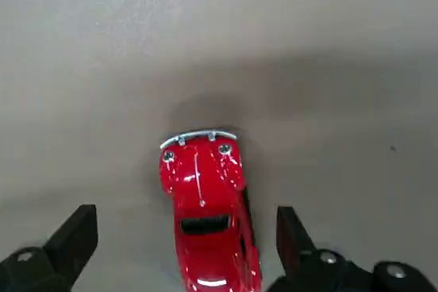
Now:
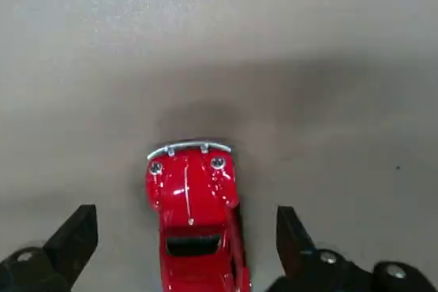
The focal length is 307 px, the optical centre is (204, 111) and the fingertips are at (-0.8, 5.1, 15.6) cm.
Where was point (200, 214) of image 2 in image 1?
[210, 198]
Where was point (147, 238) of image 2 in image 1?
[162, 224]
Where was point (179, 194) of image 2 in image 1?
[190, 180]
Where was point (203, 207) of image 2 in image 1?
[212, 191]
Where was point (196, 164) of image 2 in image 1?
[205, 151]
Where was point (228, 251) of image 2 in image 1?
[237, 230]
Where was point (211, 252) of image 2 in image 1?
[221, 231]
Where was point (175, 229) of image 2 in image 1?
[188, 211]
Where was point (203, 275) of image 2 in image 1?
[215, 253]
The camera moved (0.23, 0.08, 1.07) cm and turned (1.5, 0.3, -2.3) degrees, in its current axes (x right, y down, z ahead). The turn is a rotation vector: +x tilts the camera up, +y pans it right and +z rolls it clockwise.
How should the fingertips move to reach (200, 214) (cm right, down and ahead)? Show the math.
In image 1: (210, 198)
Lens distortion: small
Without the rotation = (210, 198) rotated by (-1.5, -0.3, 2.3) degrees = (205, 207)
Disparity in y = 207 - 214 = -7 px, too small to triangulate
Depth by eye ~ 14.4 cm
Right of the camera = (x - centre x) * depth / focal length = (200 - 204) * 14.4 / 307 = -0.2 cm
Down from the camera = (y - centre y) * depth / focal length = (214 - 111) * 14.4 / 307 = 4.8 cm
Offset = (right, down, depth) - fingertips = (-0.2, 4.8, 14.4) - (-0.8, 5.1, 15.6) = (0.6, -0.3, -1.2) cm
If I closed now, would that point be between the fingertips? yes
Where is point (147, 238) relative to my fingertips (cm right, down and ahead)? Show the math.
In image 1: (162, 224)
Lens distortion: small
Without the rotation = (162, 224) rotated by (-1.5, -0.3, 2.3) degrees = (155, 231)
Disparity in x = 155 - 147 = 8 px, too small to triangulate
Depth by eye ~ 18.2 cm
Right of the camera = (x - centre x) * depth / focal length = (147 - 204) * 18.2 / 307 = -3.4 cm
Down from the camera = (y - centre y) * depth / focal length = (238 - 111) * 18.2 / 307 = 7.5 cm
Offset = (right, down, depth) - fingertips = (-3.4, 7.5, 18.2) - (-0.8, 5.1, 15.6) = (-2.6, 2.4, 2.6) cm
If I closed now, would that point be between the fingertips? no
